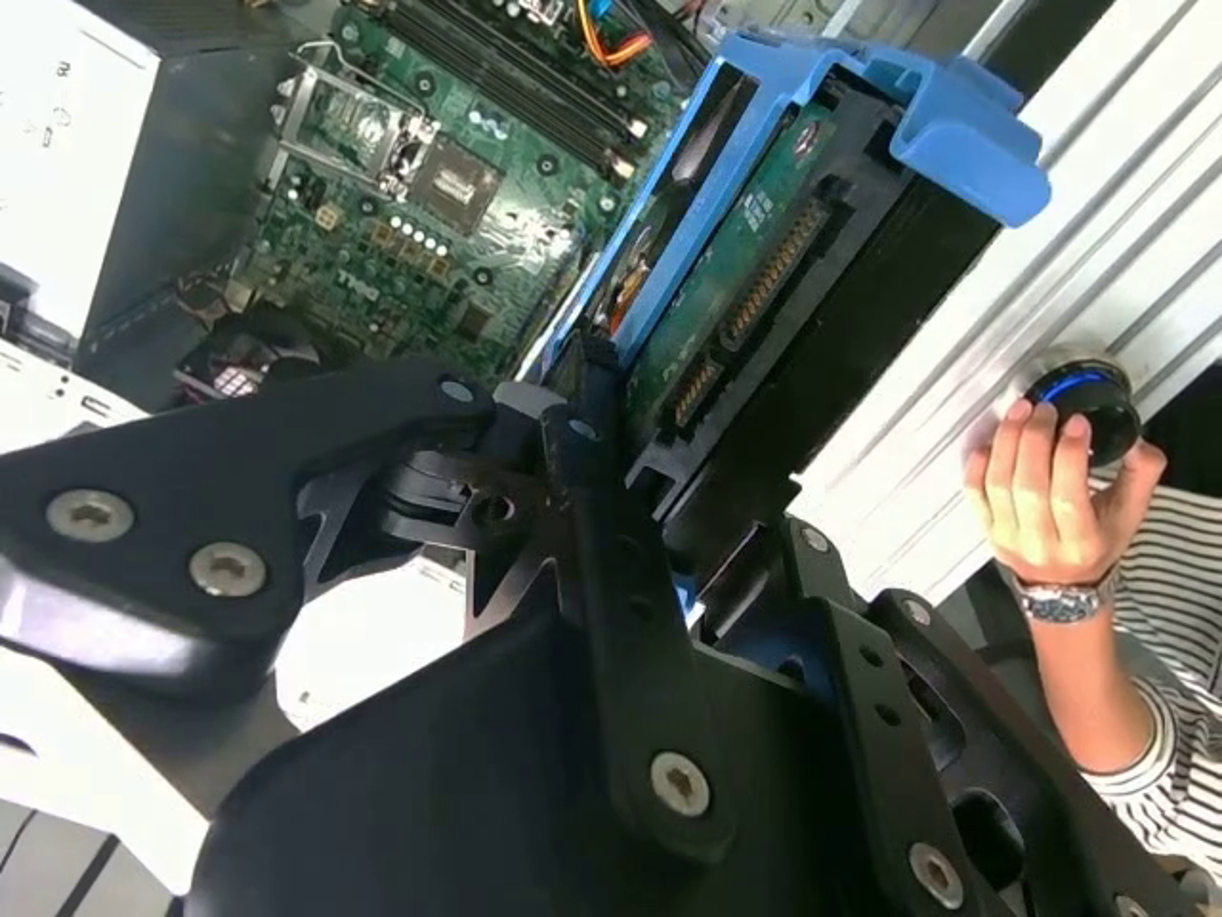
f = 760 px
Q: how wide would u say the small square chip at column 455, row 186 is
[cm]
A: 4.1
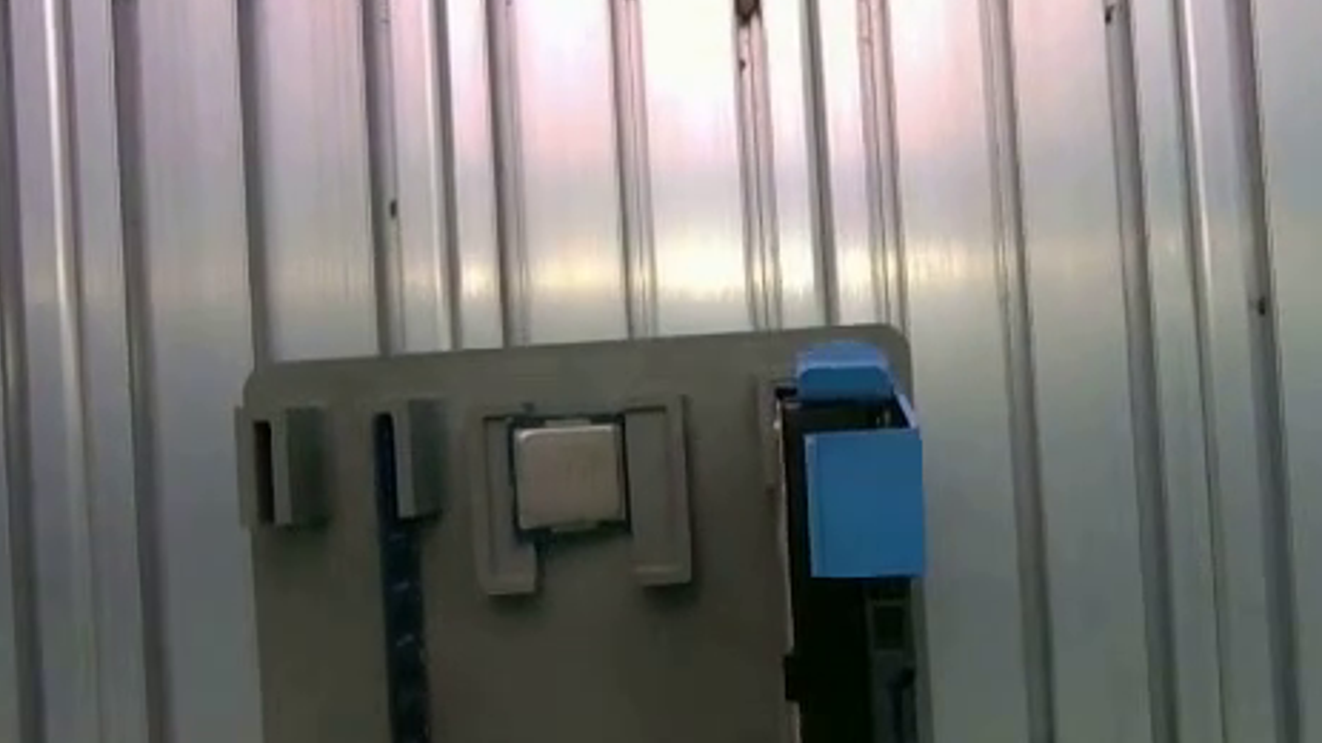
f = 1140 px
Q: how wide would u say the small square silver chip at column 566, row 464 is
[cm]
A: 3.1
